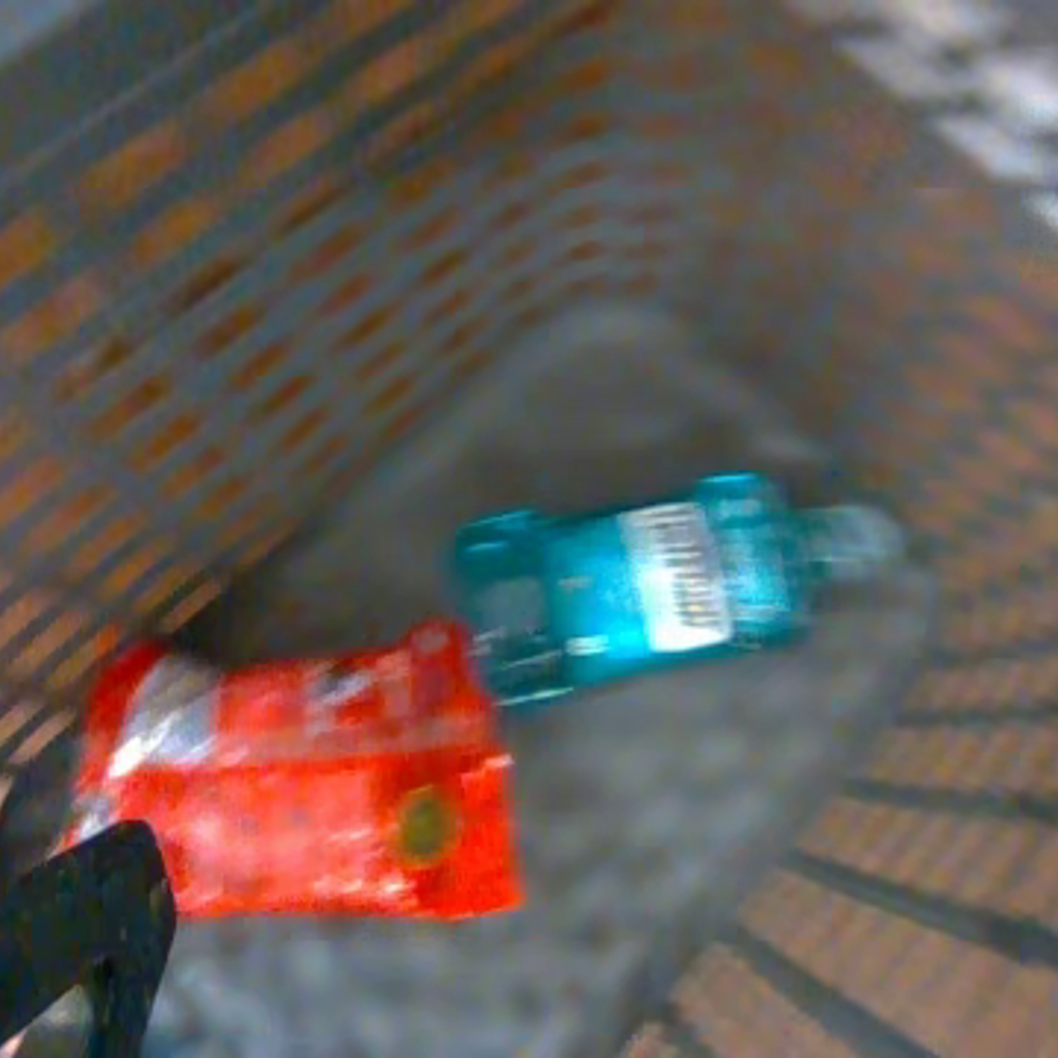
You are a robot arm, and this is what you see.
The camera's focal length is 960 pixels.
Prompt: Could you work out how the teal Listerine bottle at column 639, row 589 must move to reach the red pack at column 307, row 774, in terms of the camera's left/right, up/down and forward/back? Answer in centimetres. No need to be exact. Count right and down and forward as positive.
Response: [-12, +7, -3]

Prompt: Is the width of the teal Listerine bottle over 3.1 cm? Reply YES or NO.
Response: YES

